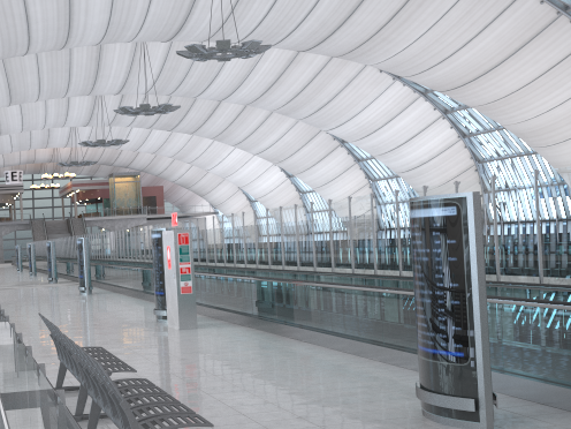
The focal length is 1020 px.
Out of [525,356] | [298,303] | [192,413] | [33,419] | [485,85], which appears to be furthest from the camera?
[485,85]

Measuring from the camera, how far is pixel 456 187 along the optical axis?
14.1m

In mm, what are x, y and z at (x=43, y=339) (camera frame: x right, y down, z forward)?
(-4311, 2227, 17836)

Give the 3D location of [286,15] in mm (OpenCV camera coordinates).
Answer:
(-9, -9577, 49711)

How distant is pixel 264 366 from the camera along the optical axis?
41.9 feet

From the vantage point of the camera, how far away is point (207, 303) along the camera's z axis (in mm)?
21620

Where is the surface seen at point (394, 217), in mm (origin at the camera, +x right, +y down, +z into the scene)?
(1666, 48, 16055)

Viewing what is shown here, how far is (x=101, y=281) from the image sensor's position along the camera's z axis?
3755cm

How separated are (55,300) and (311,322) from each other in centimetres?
1697

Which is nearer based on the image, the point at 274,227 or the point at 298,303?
the point at 298,303

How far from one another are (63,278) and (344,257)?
3451cm

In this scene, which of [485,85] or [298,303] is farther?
[485,85]

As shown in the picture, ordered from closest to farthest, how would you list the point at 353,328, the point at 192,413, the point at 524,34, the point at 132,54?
the point at 192,413, the point at 353,328, the point at 524,34, the point at 132,54

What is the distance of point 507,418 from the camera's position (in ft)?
28.6

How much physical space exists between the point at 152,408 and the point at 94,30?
4339 centimetres

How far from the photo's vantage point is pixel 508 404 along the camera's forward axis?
936 cm

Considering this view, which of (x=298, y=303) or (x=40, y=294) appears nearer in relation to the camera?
(x=298, y=303)

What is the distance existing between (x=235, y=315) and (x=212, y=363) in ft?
19.2

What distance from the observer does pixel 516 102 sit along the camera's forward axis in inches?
2175

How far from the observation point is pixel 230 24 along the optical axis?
50.4 metres

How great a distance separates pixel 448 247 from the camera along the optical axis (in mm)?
8380

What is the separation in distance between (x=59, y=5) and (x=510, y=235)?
35942mm

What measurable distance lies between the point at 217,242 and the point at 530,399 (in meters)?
17.8
